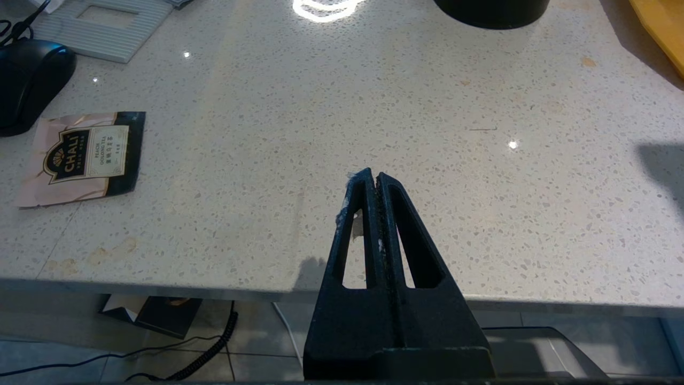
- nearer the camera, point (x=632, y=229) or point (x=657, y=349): point (x=632, y=229)
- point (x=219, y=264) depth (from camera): 25.4 centimetres
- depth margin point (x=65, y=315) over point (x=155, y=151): 42.6 centimetres
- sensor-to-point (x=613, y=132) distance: 31.1 centimetres
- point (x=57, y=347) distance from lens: 101.3 centimetres
